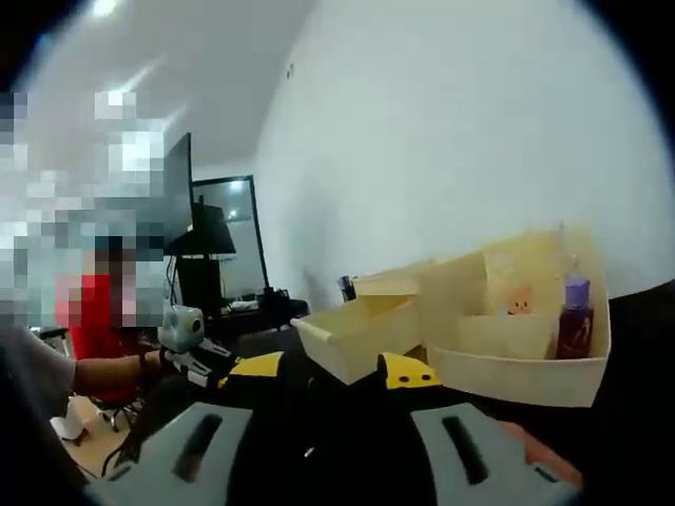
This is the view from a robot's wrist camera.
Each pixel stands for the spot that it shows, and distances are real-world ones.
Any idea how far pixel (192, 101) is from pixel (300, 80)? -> about 971 mm
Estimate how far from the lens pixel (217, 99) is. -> about 1294 mm
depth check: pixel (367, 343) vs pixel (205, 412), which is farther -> pixel (367, 343)
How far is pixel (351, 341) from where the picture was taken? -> about 198 mm
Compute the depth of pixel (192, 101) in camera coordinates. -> about 1195 mm
